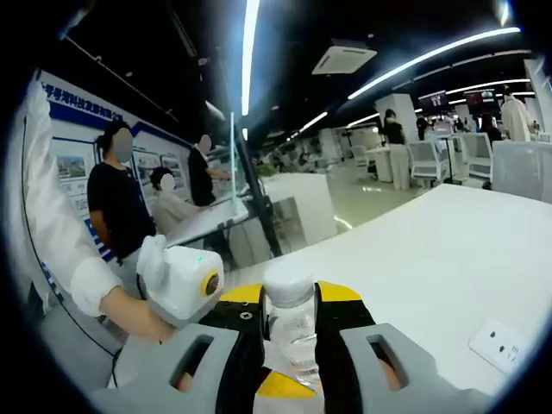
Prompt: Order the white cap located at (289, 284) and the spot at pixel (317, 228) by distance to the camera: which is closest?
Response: white cap located at (289, 284)

